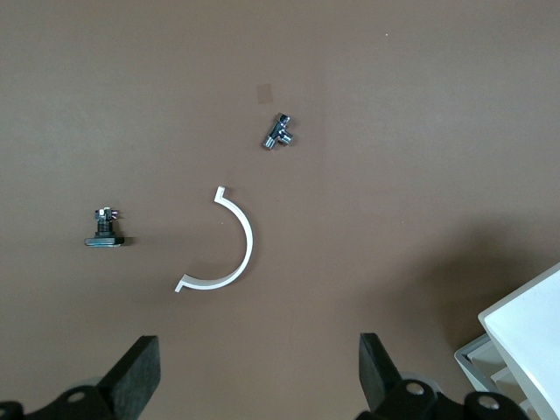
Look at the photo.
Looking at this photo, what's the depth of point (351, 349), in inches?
Point (351, 349) sits about 24.0 inches away.
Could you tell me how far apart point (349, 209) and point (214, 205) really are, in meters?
I get 0.227 meters.
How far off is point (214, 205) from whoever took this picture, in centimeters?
Point (214, 205) sits about 57.2 centimeters away.
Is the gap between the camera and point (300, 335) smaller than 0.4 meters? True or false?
false
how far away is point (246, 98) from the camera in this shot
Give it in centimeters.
54.8 centimeters, roughly.
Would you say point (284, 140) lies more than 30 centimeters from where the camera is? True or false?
true
